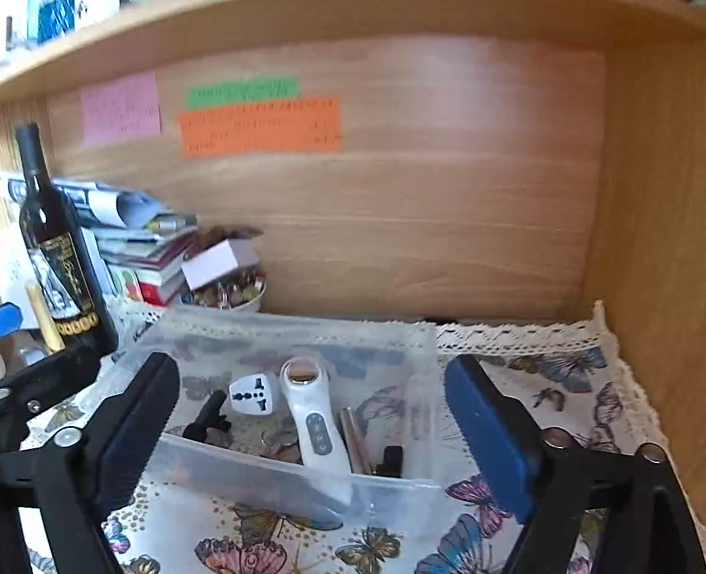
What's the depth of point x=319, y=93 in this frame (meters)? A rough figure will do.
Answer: 0.38 meters.
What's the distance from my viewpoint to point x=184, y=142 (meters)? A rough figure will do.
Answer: 0.42 meters.
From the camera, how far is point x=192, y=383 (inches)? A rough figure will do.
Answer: 14 inches.
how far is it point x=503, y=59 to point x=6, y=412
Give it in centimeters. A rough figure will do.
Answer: 47 centimeters.
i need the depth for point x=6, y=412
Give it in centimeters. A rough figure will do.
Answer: 8 centimeters.
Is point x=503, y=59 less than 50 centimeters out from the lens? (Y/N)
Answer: Y.
